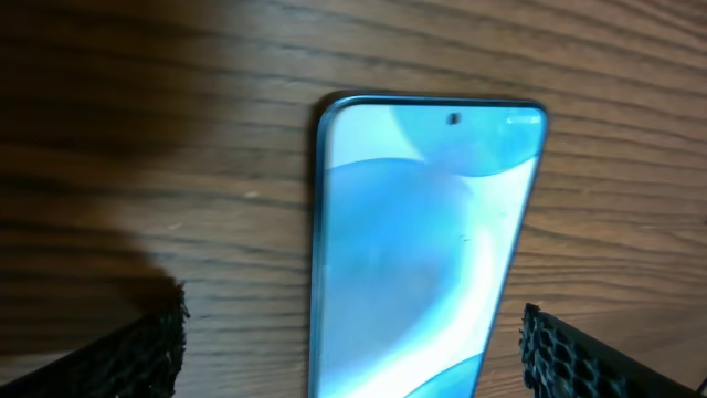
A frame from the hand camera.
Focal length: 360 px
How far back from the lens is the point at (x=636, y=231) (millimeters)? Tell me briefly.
Looking through the camera, the point at (x=636, y=231) is about 180mm away.
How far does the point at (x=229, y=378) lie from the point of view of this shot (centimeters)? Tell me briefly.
The point at (x=229, y=378) lies at roughly 11cm from the camera.
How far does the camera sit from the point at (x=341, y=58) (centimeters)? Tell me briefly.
In this image, the depth of the point at (x=341, y=58) is roughly 9cm.
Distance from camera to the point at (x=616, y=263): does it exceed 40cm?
No
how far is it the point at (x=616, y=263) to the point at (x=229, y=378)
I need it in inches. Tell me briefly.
The estimated distance from the point at (x=229, y=378) to the point at (x=616, y=263) is 7in.
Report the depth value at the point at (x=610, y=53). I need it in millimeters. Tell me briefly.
In camera coordinates, the point at (x=610, y=53) has a depth of 125mm.
